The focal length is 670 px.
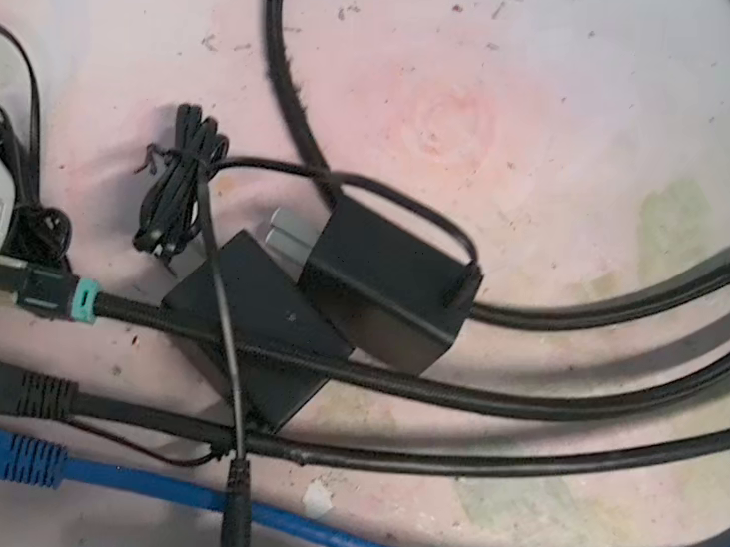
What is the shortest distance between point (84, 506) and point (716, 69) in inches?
11.63

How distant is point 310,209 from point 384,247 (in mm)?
48

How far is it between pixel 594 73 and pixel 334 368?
0.176 m

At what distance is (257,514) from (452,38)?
192 mm

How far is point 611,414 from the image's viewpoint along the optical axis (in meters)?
0.220

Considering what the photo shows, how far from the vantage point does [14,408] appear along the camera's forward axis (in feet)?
0.548

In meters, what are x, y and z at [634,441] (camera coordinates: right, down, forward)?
(0.090, 0.056, 0.241)

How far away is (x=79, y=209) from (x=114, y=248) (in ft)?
0.059

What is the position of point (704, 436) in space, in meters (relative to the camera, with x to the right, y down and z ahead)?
(0.107, 0.051, 0.232)

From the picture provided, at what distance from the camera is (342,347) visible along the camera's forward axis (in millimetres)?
199

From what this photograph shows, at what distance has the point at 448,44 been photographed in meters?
0.287

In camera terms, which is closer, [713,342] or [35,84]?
[35,84]

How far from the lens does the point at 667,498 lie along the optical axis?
9.34 inches

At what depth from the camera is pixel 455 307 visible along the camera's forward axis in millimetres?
203

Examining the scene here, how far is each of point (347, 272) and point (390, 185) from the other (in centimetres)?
6.6

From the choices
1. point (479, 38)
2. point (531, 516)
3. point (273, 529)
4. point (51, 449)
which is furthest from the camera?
point (479, 38)

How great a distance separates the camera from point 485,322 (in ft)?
0.798

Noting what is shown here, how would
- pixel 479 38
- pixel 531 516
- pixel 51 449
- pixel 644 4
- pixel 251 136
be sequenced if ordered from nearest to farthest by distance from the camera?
pixel 51 449, pixel 531 516, pixel 251 136, pixel 479 38, pixel 644 4

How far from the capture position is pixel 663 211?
0.283 metres

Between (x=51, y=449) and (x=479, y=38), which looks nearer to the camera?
(x=51, y=449)

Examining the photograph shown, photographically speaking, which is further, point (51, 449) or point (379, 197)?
point (379, 197)

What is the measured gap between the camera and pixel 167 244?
0.196 meters

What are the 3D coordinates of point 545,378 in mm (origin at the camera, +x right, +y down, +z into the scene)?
(60, 36, 242)
